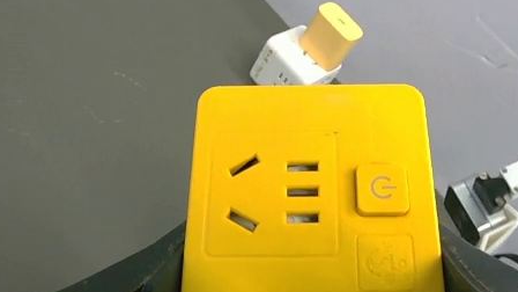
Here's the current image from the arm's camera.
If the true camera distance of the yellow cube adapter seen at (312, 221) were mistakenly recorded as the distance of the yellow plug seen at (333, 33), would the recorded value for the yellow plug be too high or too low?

too low

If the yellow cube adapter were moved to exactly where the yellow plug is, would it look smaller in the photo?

yes

